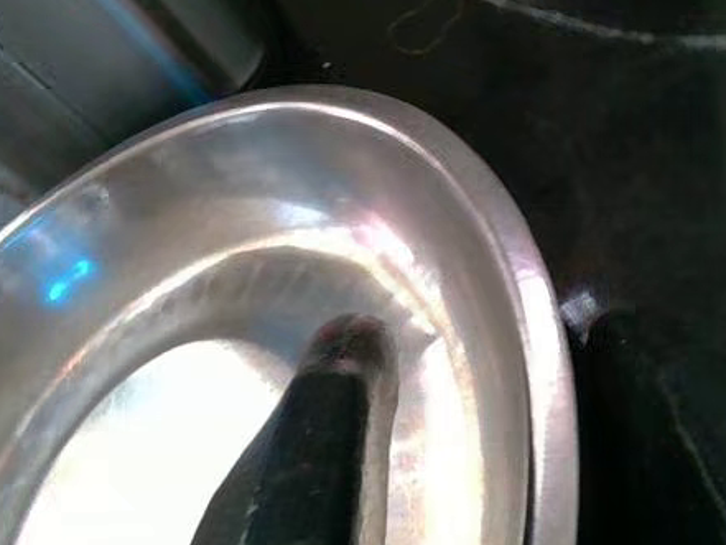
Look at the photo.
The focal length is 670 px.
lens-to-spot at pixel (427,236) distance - 13.4 cm.
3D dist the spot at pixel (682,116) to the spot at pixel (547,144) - 2.9 cm.
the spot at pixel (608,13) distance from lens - 16.1 cm.
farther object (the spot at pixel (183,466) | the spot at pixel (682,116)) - The spot at pixel (183,466).
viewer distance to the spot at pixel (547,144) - 14.6 cm.
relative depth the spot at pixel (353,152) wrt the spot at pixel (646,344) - 6.5 cm.
